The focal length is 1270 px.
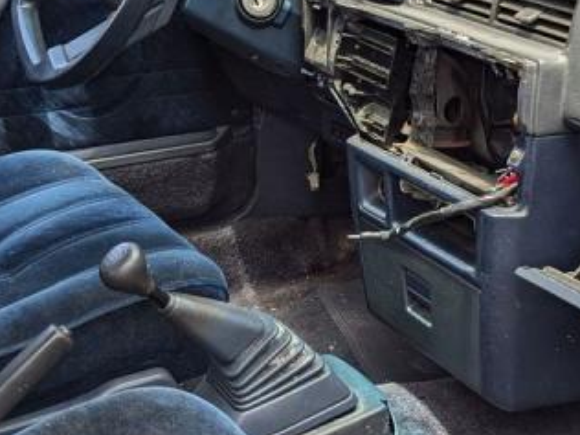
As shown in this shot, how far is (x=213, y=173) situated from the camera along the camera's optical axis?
2.61m

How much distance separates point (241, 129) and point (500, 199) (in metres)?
1.07

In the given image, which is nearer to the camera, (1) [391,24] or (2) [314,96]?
(1) [391,24]

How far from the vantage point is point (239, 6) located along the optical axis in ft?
6.74

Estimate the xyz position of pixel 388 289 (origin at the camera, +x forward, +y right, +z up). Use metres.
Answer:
(2.03, 0.16, -0.11)

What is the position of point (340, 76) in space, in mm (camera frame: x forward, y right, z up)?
(1992, 79, 222)

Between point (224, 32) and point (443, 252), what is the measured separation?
1.85 ft

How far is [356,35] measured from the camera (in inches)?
76.7

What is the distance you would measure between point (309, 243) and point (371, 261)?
593 millimetres

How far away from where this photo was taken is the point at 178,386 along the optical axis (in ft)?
5.68

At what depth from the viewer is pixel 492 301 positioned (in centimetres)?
174

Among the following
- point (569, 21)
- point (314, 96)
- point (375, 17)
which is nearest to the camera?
point (569, 21)

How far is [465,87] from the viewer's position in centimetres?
183

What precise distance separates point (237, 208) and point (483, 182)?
101 centimetres

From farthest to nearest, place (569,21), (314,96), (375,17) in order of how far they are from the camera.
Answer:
(314,96) → (375,17) → (569,21)

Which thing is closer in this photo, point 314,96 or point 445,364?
point 445,364

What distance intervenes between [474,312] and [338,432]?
0.26 m

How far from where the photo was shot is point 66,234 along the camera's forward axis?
178 centimetres

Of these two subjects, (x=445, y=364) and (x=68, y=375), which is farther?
(x=445, y=364)

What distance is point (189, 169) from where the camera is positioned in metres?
2.59

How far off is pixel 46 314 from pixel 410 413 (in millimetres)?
714

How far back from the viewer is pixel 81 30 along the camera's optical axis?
2448 millimetres

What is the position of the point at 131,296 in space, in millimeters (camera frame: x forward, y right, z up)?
(1624, -203, -101)
